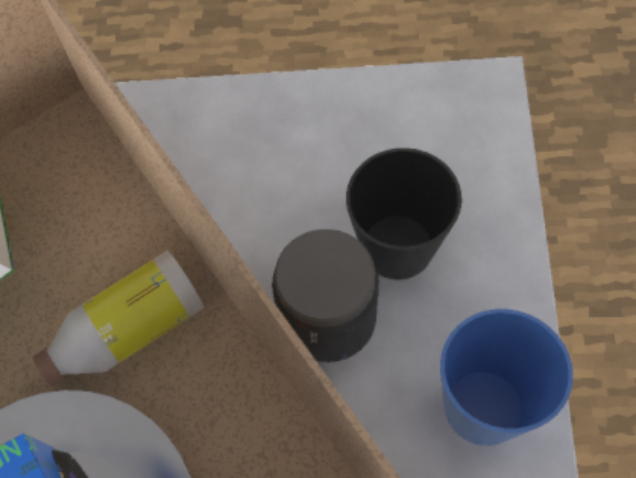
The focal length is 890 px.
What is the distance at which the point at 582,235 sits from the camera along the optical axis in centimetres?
159.0

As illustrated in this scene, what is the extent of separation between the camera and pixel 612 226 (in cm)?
159.5

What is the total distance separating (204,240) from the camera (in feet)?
2.29

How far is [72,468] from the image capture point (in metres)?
0.55

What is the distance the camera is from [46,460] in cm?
50.7

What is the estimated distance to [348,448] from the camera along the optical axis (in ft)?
2.11

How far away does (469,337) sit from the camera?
0.67 metres

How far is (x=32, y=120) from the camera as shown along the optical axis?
2.808 feet
